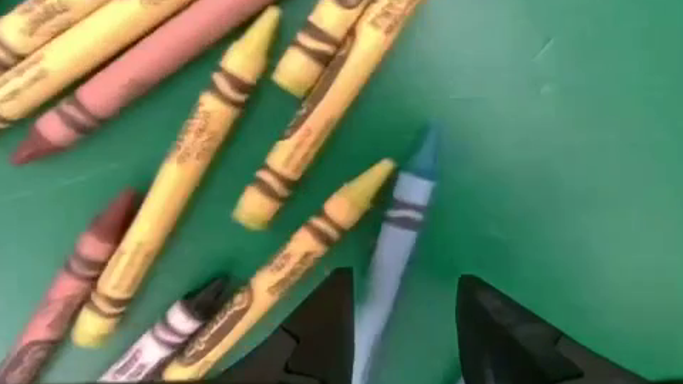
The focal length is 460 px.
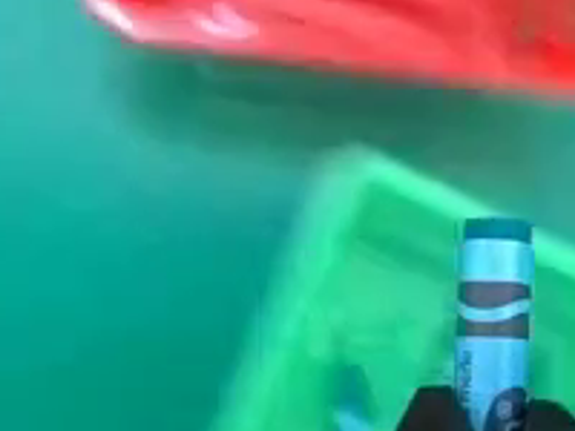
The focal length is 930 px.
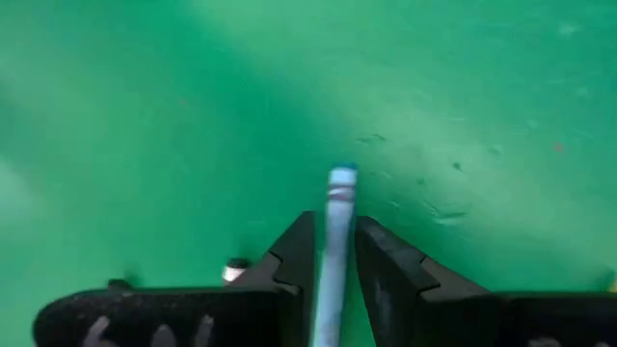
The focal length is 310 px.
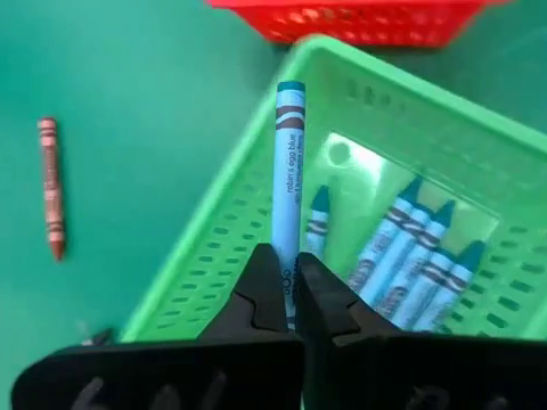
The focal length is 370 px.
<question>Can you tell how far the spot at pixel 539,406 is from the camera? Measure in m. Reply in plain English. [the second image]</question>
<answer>The photo places the spot at pixel 539,406 at a depth of 0.099 meters.</answer>
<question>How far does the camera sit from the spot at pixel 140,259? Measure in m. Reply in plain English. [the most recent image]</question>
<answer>The spot at pixel 140,259 appears at a camera distance of 0.212 meters.</answer>
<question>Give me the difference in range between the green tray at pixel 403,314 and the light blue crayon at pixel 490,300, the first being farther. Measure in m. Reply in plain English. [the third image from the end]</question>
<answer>Seen from the camera, the green tray at pixel 403,314 lies further off than the light blue crayon at pixel 490,300 by about 0.139 meters.</answer>
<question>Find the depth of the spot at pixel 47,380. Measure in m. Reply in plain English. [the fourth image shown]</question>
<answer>The distance from the camera to the spot at pixel 47,380 is 0.036 meters.</answer>
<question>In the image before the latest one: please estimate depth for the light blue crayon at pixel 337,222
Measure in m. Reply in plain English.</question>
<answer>The light blue crayon at pixel 337,222 appears at a camera distance of 0.108 meters.</answer>
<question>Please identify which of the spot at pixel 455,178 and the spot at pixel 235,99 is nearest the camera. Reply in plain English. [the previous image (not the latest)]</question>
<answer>The spot at pixel 455,178 and the spot at pixel 235,99 differ in depth, and the closer of them is the spot at pixel 455,178.</answer>
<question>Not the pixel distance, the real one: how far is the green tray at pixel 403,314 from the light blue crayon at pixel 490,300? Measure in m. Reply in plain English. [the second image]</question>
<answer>In the real scene, the green tray at pixel 403,314 and the light blue crayon at pixel 490,300 are separated by 0.140 meters, point to point.</answer>
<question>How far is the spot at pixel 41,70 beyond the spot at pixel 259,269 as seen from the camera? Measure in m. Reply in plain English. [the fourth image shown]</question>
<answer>Compared with the spot at pixel 259,269, the spot at pixel 41,70 is farther from the lens by 0.160 meters.</answer>
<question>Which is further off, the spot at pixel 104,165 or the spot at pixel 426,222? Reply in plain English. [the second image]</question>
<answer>Between the spot at pixel 104,165 and the spot at pixel 426,222, the one lying at greater depth is the spot at pixel 104,165.</answer>
